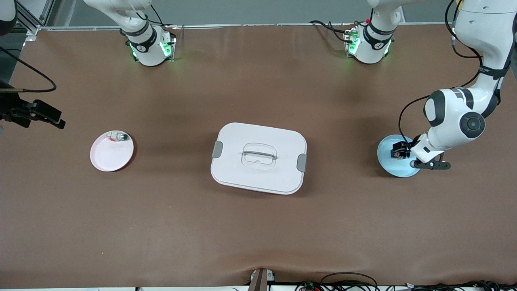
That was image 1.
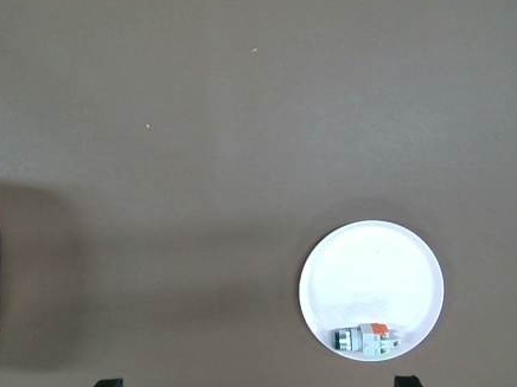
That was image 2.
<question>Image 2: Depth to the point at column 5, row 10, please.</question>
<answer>61.8 cm</answer>
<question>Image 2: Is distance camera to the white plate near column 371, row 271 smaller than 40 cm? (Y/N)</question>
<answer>N</answer>
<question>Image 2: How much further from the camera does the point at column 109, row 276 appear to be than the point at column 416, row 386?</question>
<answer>48.9 cm</answer>
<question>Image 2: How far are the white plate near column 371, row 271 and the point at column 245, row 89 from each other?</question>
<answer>28.6 cm</answer>
